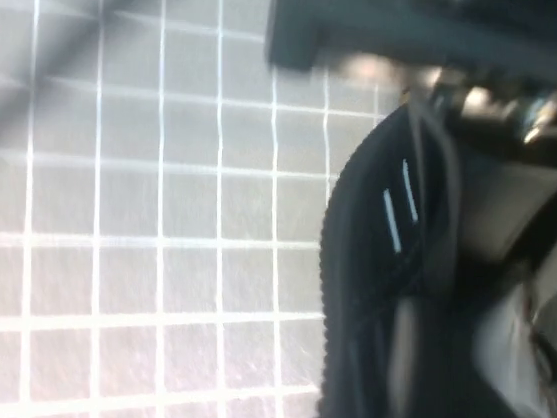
the spot at (215,325) observed depth: 15.2 in
the spot at (152,365) observed depth: 14.6 in
the spot at (145,197) observed depth: 15.2 in
the spot at (306,279) observed depth: 16.2 in
the spot at (293,335) observed depth: 15.8 in
the spot at (128,135) observed depth: 15.3 in
